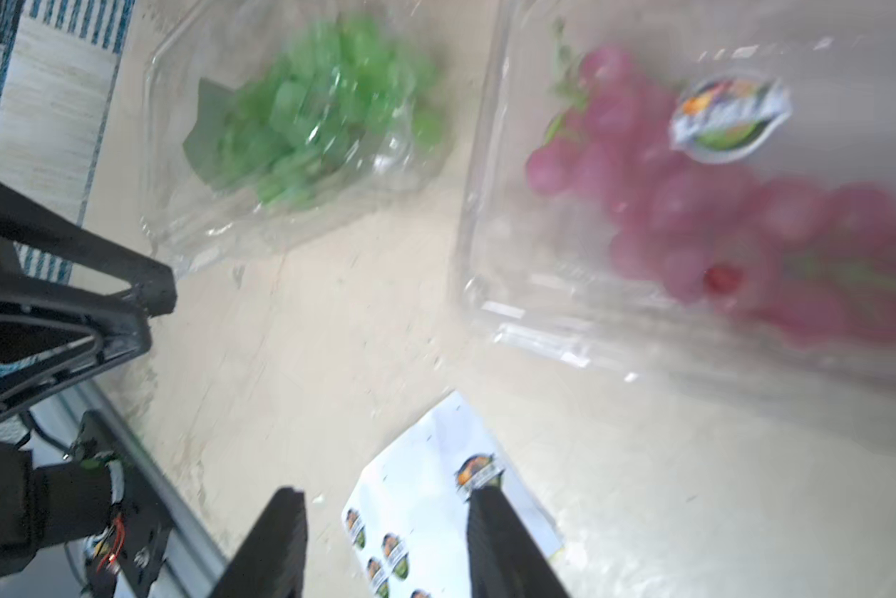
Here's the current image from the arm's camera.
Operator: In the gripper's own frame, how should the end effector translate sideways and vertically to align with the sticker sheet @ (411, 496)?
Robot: 0.011 meters to the right, then 0.130 meters down.
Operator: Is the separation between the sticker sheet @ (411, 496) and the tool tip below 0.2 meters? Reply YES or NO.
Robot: YES.
